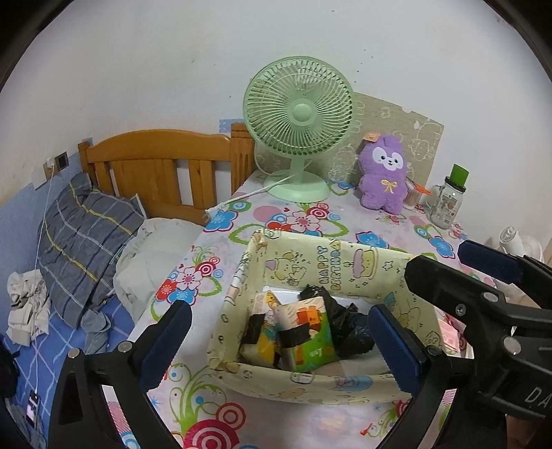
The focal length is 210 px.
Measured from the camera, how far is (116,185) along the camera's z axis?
76.7 centimetres

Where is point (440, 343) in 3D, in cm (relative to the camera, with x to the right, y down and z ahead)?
(14.4, 9.0, 13.1)

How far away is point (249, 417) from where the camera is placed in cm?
15.6

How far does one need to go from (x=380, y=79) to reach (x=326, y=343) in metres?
0.629

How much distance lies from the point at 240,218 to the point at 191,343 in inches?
10.42

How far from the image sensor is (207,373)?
0.188 meters

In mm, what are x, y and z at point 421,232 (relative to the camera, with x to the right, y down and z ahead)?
(363, -22, 448)

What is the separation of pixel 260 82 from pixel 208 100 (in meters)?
0.324

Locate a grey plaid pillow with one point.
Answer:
[82, 241]

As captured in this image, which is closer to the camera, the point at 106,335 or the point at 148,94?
the point at 106,335

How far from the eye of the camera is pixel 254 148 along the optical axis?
0.585 metres

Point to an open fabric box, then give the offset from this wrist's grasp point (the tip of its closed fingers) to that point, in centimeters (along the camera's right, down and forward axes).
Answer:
(345, 266), offset (7.8, -0.6, 10.8)

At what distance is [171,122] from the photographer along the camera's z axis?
1.903 feet

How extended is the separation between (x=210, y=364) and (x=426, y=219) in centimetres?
63.3

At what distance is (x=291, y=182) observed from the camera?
520 mm

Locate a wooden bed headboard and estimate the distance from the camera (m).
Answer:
(155,162), 0.657 m

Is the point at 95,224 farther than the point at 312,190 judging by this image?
Yes

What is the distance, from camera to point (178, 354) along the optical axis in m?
0.199

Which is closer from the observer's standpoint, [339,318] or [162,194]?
[339,318]

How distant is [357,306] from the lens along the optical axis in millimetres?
264
